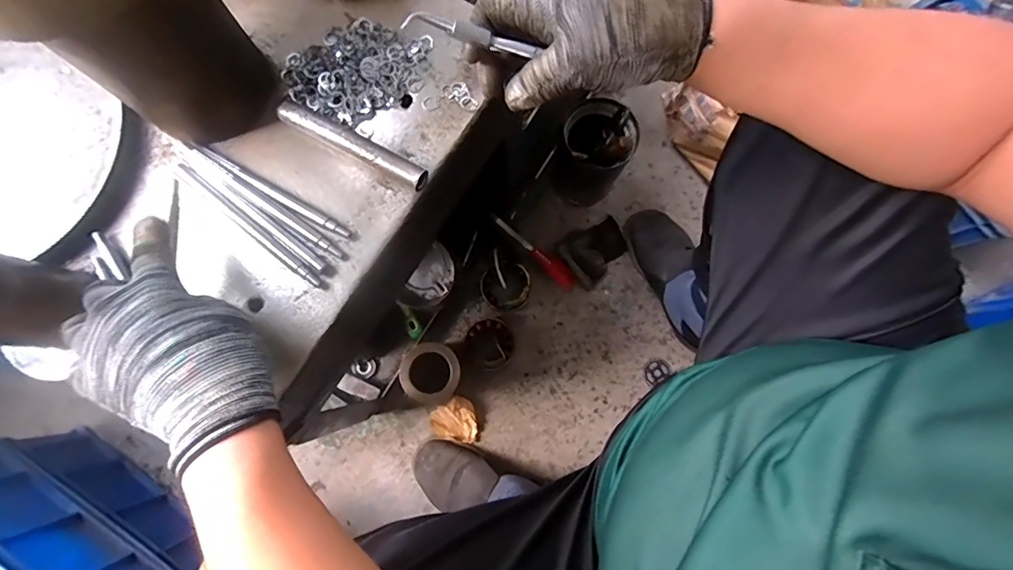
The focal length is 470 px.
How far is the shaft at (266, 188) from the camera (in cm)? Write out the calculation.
Opposite edges: (176, 143), (351, 231)
True size ~ 16.9 cm
Size in pixels = sqrt((351 - 176)**2 + (231 - 143)**2) = 196 px
Depth = focal length * true size / size in pixels = 470 * 16.9 / 196 = 40.5 cm
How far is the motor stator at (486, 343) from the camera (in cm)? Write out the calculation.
Opposite edges: (489, 318), (489, 369)
True size ~ 8.8 cm
Size in pixels = 369 - 318 = 51 px
Depth = focal length * true size / size in pixels = 470 * 8.8 / 51 = 81.1 cm
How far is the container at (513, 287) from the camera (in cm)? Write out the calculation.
Opposite edges: (479, 286), (531, 286)
True size ~ 9.0 cm
Size in pixels = 531 - 479 = 52 px
Depth = focal length * true size / size in pixels = 470 * 9.0 / 52 = 81.3 cm
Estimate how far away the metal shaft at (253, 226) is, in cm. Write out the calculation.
Opposite edges: (176, 166), (322, 285)
True size ~ 16.2 cm
Size in pixels = sqrt((322 - 176)**2 + (285 - 166)**2) = 188 px
Depth = focal length * true size / size in pixels = 470 * 16.2 / 188 = 40.5 cm
